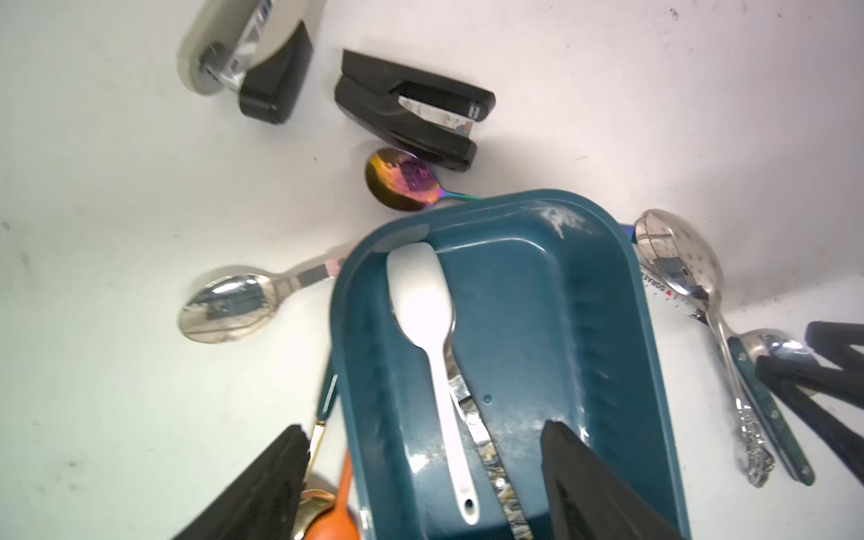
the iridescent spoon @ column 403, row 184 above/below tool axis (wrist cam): 1.7 in up
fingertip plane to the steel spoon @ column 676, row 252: 5.4 in
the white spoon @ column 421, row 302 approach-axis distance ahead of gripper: 4.0 in
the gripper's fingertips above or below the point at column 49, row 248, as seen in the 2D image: Below
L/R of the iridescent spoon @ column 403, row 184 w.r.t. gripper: Left
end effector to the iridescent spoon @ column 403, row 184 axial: 5.5 in
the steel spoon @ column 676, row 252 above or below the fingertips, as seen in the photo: Above
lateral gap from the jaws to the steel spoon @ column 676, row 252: 7.1 in right
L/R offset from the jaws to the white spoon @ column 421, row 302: 0.2 in left
